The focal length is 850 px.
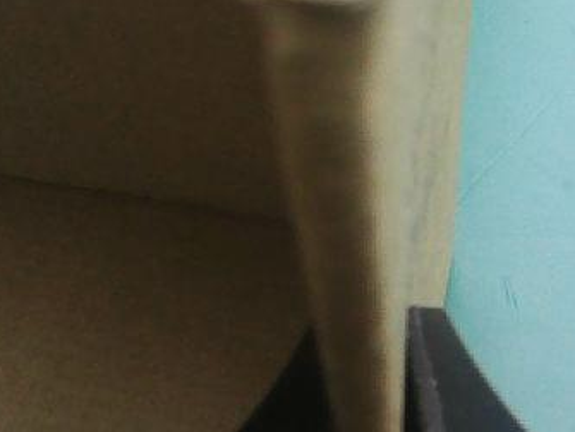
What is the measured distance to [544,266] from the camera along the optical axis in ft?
0.740

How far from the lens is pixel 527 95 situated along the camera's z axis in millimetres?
249

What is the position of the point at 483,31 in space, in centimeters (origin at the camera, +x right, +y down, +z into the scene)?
(6.2, -5.9, 26.2)

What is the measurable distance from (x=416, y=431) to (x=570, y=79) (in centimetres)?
18.5

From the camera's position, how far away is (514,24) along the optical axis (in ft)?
0.857

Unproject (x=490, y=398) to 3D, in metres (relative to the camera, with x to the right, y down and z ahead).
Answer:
(0.022, 0.020, 0.093)

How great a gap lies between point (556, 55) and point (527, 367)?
0.099 meters

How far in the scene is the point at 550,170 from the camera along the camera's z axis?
0.237m

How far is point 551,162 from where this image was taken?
0.239 meters

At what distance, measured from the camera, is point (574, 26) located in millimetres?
257

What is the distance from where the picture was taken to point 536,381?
0.213 m

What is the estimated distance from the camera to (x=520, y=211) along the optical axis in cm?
23.4

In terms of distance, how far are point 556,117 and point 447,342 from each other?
15.7cm

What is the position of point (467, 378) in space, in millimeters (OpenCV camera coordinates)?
(21, 18, 97)

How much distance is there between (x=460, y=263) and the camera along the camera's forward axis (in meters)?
0.230
